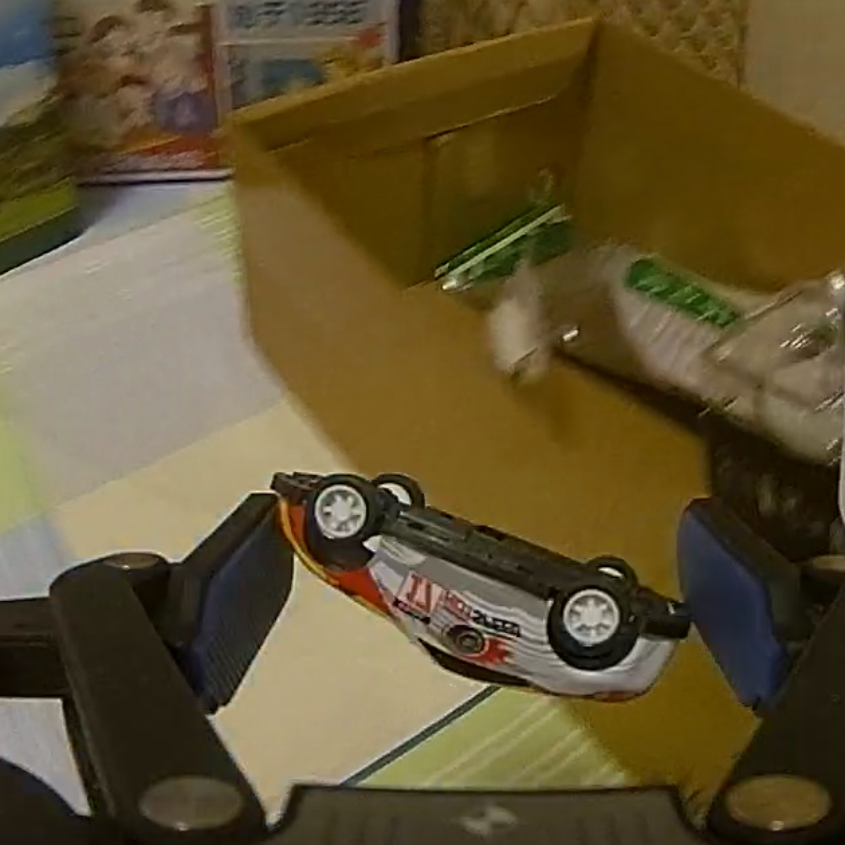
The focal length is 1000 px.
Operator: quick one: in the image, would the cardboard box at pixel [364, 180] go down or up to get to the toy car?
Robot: down
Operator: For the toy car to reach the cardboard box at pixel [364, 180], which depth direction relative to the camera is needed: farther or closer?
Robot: farther
